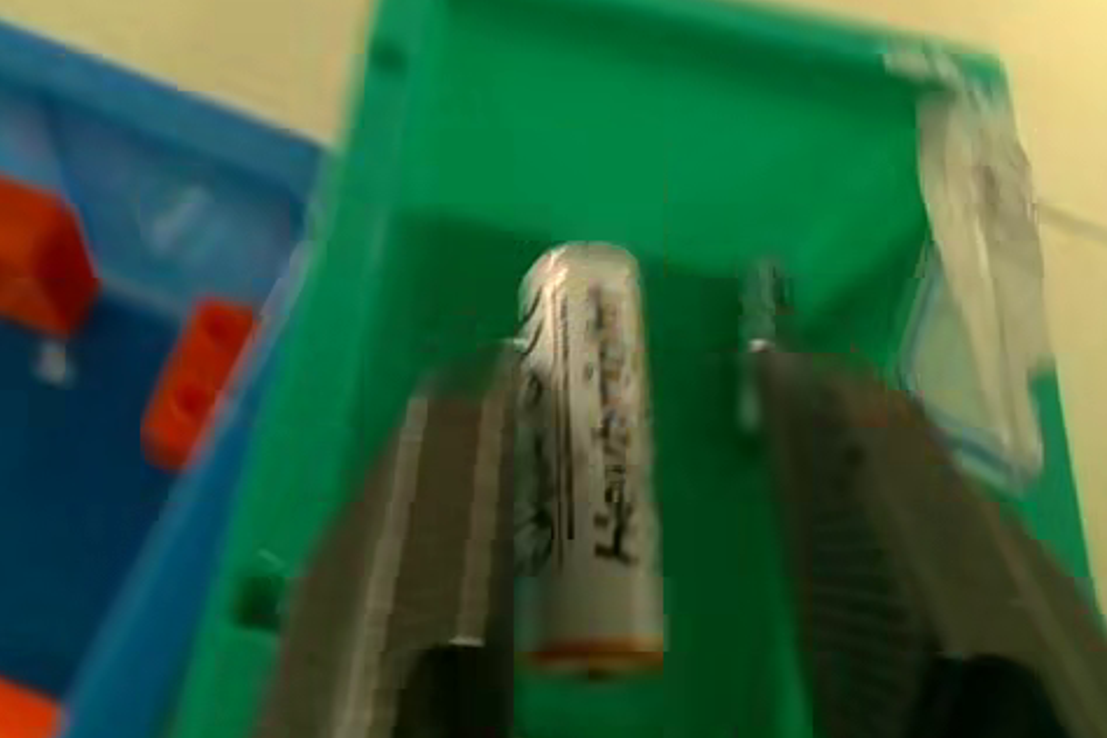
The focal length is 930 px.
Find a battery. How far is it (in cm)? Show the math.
Position in the image: (587, 456)
Edge pixels: (587, 243), (591, 675)
Span in pixels = √((591 - 587)² + (675 - 243)²) = 432 px
True span ≈ 5.1 cm
Depth = focal length · true span / span in pixels = 930 · 5.1 / 432 = 11.0 cm
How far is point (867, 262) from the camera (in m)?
0.192
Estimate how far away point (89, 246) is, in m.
0.199
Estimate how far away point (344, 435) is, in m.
0.122
